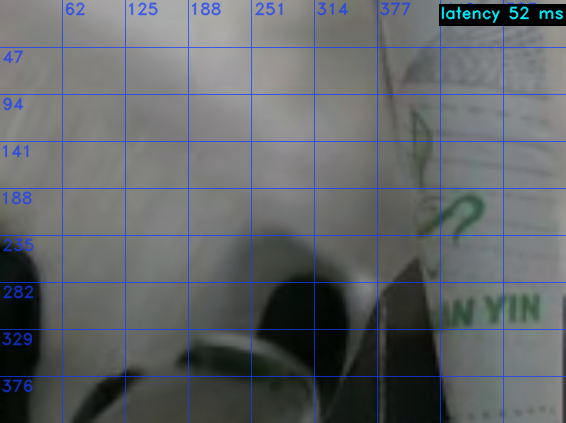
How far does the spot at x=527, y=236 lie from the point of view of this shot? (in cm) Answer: 6.3 cm
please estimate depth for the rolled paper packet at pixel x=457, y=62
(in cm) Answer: 6.4 cm
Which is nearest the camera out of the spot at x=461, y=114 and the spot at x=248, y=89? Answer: the spot at x=461, y=114
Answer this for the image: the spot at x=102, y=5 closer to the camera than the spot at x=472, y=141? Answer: no
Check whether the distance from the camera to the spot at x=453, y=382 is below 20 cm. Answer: yes
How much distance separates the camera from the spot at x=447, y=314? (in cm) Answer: 6.4 cm
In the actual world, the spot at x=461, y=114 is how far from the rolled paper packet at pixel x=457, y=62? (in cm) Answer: 0.4 cm
